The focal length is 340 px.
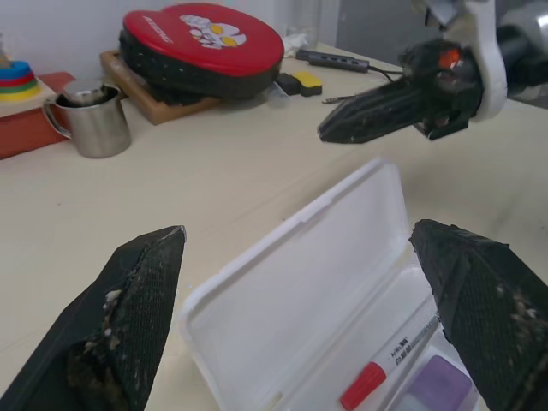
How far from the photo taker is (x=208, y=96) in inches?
20.89

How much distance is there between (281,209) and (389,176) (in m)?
0.133

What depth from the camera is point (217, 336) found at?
0.184m

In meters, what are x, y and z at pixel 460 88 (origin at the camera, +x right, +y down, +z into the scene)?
(0.121, -0.077, 0.216)

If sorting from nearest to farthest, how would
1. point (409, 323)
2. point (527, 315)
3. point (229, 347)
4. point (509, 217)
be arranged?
point (527, 315)
point (229, 347)
point (409, 323)
point (509, 217)

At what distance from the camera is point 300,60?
72.6 cm

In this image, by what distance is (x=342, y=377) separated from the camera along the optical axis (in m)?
0.226

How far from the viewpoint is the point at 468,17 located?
0.667 ft

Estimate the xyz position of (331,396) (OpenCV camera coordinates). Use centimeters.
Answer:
(3.8, 12.4, 21.7)

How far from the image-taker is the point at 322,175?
0.408 metres

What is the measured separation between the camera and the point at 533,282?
64 millimetres

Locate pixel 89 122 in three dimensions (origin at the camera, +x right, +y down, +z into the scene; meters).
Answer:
(-0.226, -0.104, 0.409)

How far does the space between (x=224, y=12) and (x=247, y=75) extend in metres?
0.166

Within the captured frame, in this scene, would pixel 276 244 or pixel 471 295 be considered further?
pixel 276 244

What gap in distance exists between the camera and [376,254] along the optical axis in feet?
0.911

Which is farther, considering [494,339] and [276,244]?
[276,244]

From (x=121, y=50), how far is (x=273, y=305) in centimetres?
44.0

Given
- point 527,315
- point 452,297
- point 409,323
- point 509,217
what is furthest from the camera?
point 509,217

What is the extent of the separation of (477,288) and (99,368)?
0.251ft

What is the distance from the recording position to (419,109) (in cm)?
23.2

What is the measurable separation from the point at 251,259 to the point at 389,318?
0.136 meters

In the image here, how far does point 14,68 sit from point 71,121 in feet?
0.378
